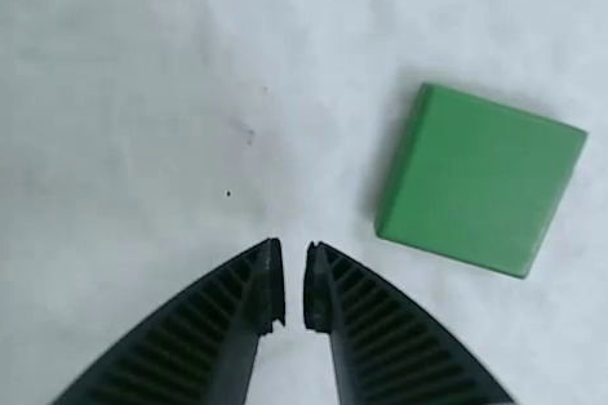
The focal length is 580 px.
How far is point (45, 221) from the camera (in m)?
0.14
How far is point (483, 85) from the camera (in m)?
0.13
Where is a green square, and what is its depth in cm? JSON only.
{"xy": [482, 178], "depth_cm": 12.6}
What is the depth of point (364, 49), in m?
0.13
